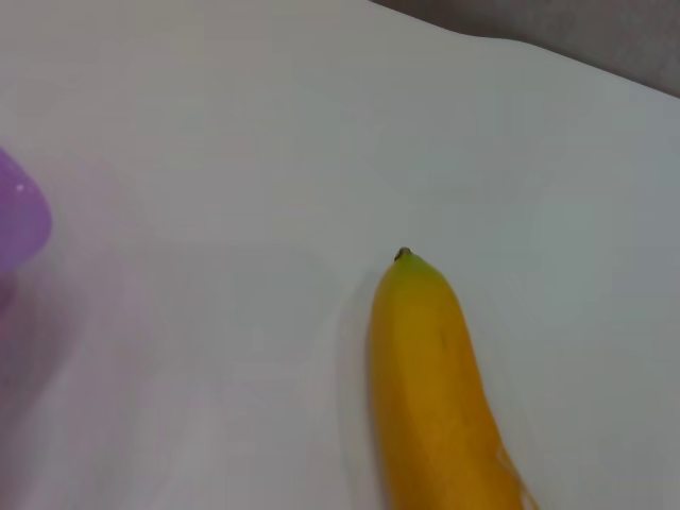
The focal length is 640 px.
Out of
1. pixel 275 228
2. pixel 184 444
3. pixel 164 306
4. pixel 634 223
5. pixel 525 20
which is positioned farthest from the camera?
pixel 525 20

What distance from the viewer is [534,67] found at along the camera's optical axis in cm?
46.5

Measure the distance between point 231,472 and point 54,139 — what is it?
0.619ft

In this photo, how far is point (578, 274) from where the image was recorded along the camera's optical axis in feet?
1.126

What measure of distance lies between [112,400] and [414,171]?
0.205 meters

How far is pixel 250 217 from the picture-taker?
1.033ft

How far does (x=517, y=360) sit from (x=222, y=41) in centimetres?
26.5

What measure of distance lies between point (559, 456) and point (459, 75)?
0.890ft

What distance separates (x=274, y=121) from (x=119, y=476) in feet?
0.699

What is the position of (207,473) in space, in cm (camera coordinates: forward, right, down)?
(23.1, -5.0, 7.7)

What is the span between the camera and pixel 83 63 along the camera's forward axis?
1.180 feet

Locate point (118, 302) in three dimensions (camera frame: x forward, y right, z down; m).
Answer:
(0.268, -0.095, 0.019)

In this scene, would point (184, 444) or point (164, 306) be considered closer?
point (184, 444)

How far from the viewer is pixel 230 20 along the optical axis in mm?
425

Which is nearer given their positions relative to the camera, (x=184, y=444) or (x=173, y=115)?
(x=184, y=444)

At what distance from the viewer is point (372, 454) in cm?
24.8

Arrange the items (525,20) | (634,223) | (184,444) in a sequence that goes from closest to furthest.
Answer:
(184,444), (634,223), (525,20)

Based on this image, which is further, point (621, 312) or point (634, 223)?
point (634, 223)

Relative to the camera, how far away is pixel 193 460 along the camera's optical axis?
233mm

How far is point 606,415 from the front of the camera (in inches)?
11.13

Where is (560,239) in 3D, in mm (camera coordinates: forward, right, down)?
(360, 119, -9)

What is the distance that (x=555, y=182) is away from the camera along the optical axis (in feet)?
1.278

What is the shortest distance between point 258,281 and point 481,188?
0.497 feet
